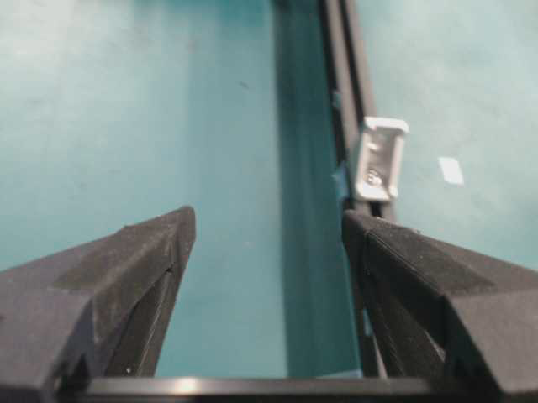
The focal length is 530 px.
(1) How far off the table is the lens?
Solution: 0.228 meters.
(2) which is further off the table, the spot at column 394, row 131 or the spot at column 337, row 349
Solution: The spot at column 394, row 131.
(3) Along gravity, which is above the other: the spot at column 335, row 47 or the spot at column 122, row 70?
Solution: The spot at column 335, row 47.
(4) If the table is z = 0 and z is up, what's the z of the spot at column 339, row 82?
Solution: 0.036 meters.
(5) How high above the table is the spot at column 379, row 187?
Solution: 0.039 meters.
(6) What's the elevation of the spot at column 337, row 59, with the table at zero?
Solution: 0.035 meters.
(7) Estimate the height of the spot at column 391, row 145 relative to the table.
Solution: 0.052 meters.
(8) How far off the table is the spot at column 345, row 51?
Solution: 0.033 meters.
